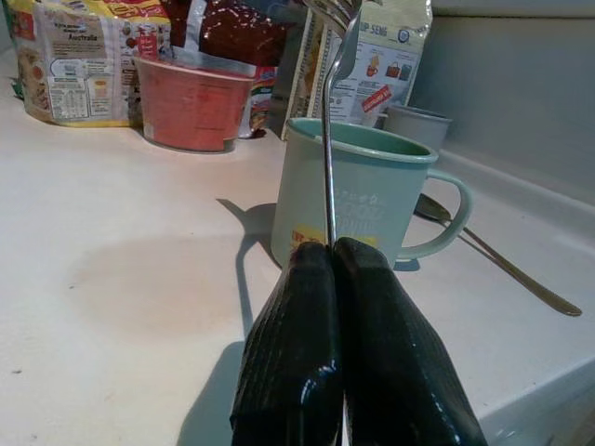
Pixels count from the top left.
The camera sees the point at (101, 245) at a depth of twenty centimetres.
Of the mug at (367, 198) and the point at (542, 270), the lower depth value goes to the mug at (367, 198).
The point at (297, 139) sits nineteen centimetres from the camera.
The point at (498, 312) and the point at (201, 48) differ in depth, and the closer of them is the point at (498, 312).
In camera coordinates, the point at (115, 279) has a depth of eighteen centimetres.
